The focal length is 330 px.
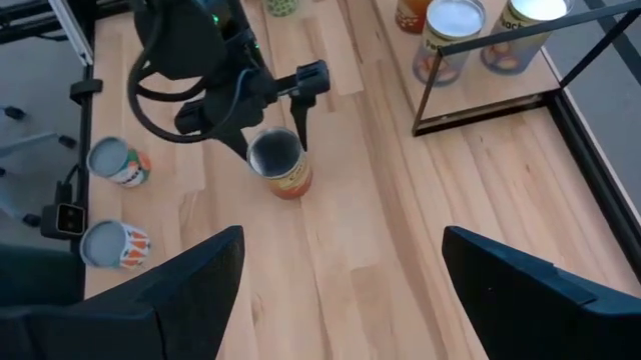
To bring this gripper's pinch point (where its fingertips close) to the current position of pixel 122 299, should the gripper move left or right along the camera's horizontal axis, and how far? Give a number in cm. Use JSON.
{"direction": "left", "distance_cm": 4.6}

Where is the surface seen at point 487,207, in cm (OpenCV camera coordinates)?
(23.4, 3.5, 44.2)

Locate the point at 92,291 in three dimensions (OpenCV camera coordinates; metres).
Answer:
(-0.324, 0.158, 0.465)

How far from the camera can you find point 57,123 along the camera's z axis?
1.66 m

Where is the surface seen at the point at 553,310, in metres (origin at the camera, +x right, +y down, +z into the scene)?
(0.047, 0.026, 0.064)

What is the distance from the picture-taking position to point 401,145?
0.48 meters

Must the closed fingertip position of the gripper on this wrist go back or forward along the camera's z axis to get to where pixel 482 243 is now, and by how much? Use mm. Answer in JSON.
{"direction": "back", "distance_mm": 20}

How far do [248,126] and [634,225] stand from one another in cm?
48.7

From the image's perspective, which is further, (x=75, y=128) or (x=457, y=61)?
(x=75, y=128)

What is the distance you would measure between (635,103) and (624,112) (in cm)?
6.4

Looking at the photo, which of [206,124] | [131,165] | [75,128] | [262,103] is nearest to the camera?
[262,103]

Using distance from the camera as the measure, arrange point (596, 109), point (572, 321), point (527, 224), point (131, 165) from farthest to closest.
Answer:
point (596, 109)
point (131, 165)
point (527, 224)
point (572, 321)

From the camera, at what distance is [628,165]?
49.45 inches

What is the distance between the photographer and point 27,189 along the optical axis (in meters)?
1.56

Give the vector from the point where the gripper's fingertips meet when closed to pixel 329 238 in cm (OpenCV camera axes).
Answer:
(0.7, 6.0, 34.3)

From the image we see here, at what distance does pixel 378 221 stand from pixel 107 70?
560mm

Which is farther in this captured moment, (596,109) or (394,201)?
(596,109)

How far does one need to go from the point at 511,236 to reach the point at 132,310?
47.4 cm

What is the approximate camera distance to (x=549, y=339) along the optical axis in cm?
6.5

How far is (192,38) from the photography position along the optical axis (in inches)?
9.61

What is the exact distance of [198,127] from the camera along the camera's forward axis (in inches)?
14.35

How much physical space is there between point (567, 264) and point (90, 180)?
2.315 ft

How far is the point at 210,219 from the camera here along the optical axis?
1.574 ft

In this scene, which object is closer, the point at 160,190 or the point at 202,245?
the point at 202,245

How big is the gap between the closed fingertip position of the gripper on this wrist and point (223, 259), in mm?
42

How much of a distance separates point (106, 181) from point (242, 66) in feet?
1.17

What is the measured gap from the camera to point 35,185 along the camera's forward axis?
156.7 centimetres
